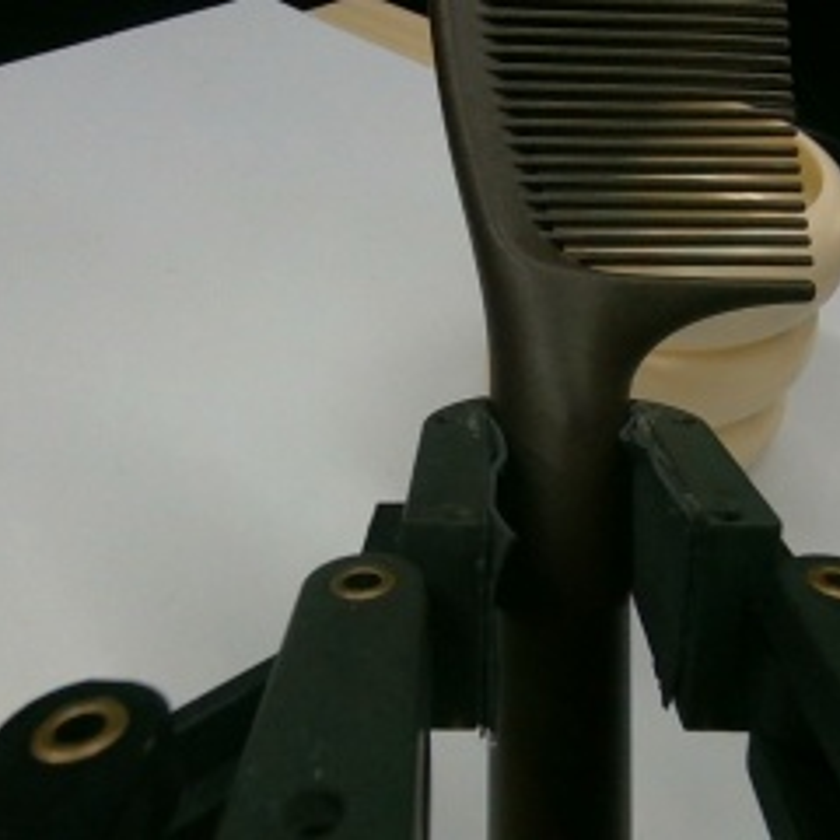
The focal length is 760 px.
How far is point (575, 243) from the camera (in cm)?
8.5
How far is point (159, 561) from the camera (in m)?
0.229
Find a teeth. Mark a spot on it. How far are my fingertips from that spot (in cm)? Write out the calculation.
Where the fingertips would meet: pixel (556, 463), depth ≈ 11.2 cm
Teeth: pixel (642, 82), depth ≈ 8.7 cm
Forward = object depth - fingertip depth = 8.7 - 11.2 = -2.5 cm
Right of the fingertips ≈ 0.8 cm
Down from the fingertips ≈ -4.5 cm
Distance = √(forward² + right² + down²) = √((-2.5)² + 0.8² + (-4.5)²) = 5.2 cm
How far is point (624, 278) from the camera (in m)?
0.082
